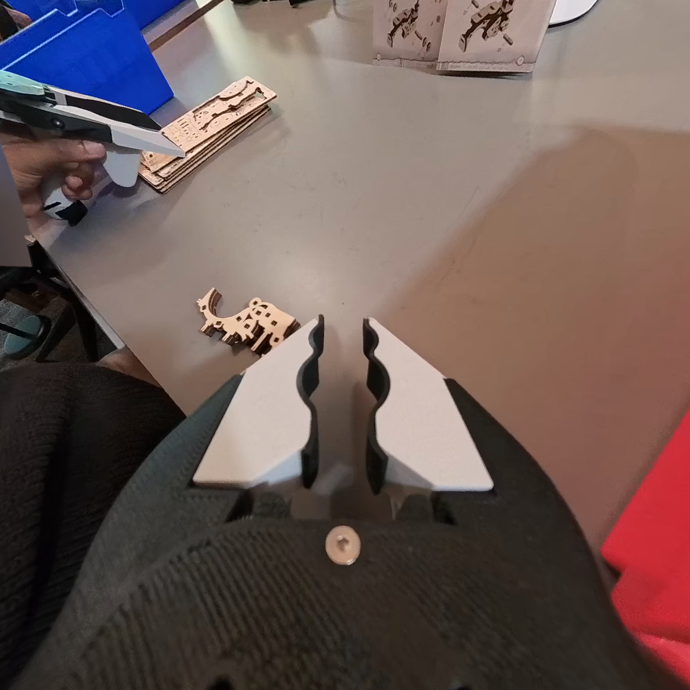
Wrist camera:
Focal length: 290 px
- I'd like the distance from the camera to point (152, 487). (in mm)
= 62
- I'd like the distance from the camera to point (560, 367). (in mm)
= 145
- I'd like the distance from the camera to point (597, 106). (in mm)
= 217
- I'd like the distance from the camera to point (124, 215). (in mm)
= 321
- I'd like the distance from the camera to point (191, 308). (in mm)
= 230
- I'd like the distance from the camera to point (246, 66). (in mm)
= 430
